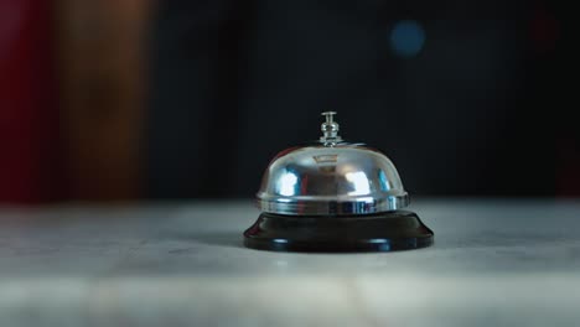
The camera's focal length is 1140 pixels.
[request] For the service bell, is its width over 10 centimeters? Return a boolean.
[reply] False
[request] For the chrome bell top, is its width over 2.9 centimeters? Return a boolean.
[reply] True
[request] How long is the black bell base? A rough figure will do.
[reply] About 8 centimeters.
